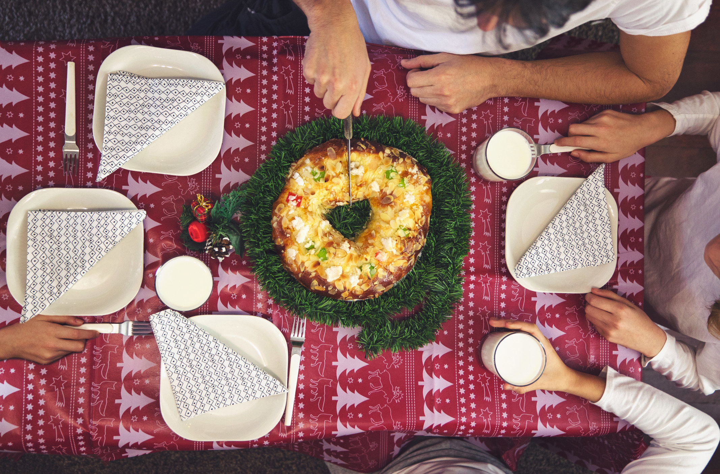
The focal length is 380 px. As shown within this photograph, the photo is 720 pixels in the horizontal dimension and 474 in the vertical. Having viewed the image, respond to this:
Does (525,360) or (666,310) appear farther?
(666,310)

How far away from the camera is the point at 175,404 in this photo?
0.86m

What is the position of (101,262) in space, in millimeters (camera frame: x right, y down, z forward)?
(-593, 60, 873)

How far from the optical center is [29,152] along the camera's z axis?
2.89 feet

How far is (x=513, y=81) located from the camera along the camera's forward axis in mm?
937

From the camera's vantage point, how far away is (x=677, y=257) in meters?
1.08

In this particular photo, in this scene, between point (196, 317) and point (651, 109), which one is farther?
point (651, 109)

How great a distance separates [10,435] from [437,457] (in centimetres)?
109

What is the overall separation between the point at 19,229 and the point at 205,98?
1.66 feet

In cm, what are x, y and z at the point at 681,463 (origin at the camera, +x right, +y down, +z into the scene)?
(82, 58, 97)

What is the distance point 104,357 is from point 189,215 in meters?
0.39

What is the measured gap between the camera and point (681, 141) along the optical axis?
1728 mm

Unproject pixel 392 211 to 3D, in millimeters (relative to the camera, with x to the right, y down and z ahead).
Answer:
(71, -56, 836)

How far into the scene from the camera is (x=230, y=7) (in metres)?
1.17

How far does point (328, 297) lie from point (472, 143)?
0.52 m

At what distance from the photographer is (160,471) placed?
1666 mm

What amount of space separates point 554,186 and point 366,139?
18.9 inches

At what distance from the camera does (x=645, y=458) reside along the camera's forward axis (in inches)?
38.7

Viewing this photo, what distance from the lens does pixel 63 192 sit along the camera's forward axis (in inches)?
34.2

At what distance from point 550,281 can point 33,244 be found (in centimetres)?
118

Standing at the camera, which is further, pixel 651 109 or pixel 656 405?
pixel 651 109
